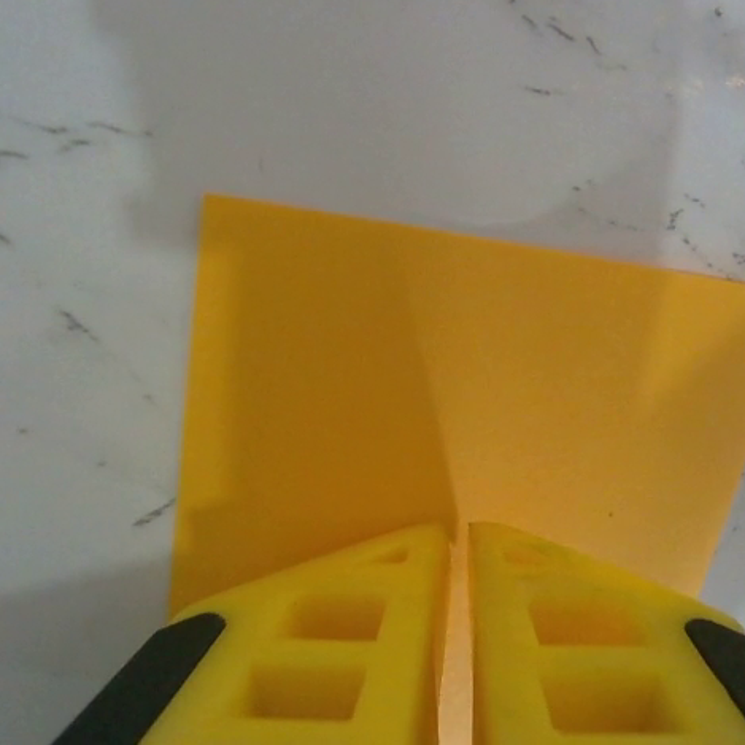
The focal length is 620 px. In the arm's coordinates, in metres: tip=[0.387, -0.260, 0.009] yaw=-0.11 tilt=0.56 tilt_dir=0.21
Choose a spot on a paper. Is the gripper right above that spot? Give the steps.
Paper: at (393, 375)
Spot straight below the gripper: (455, 554)
Gap right in the image ≈ -0.011 m
Gap up in the image ≈ 0.032 m
Image right, in the arm's axes = (cos(yaw), sin(yaw)) = (cos(-0.11), sin(-0.11)) = (0.994, -0.110)
Image up, in the arm's axes = (-sin(yaw), cos(yaw)) = (0.110, 0.994)
Move = gap right × image right + gap up × image up = -0.011 × (0.994, -0.110) + 0.032 × (0.110, 0.994) = (-0.007, 0.033) m
Goal = tip + move = (0.387, -0.260) + (-0.007, 0.033) = (0.380, -0.227) m
Length of the move = √((-0.007)² + 0.033²) = 0.034 m
Lined up (within 0.02 m)? 0.034 ≥ 0.02, so no
